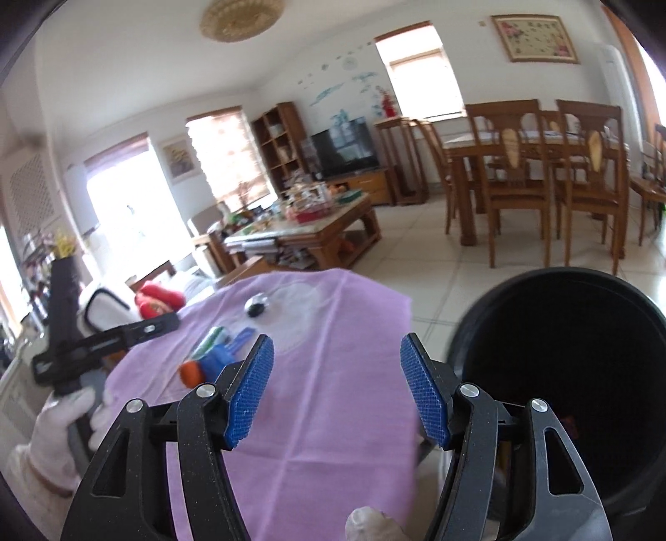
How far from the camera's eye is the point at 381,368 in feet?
0.760

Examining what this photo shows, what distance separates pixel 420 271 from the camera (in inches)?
68.40

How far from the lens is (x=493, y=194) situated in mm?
1269

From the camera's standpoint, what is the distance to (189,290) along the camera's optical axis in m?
1.959

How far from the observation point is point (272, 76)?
136.23 inches

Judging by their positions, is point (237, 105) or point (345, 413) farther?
point (237, 105)

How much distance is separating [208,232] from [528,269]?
11.022 feet

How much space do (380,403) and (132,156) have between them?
13.518ft

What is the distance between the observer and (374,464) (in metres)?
0.150

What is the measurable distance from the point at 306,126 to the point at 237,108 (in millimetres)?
1371

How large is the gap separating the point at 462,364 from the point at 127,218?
3.860 m

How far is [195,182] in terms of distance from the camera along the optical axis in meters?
3.347

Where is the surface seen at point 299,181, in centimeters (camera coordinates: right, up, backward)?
(-53.3, 157.8, -398.7)

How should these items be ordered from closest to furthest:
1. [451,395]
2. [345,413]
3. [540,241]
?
[451,395]
[345,413]
[540,241]

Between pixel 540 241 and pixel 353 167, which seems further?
pixel 353 167

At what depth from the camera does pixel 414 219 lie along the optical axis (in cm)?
260.8

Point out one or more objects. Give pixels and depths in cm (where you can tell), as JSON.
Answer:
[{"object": "black trash bin", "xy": [575, 375]}, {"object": "cluttered wooden coffee table", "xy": [308, 233], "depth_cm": 180.6}]

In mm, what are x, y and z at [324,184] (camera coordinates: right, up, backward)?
(-71, 825, -2156)
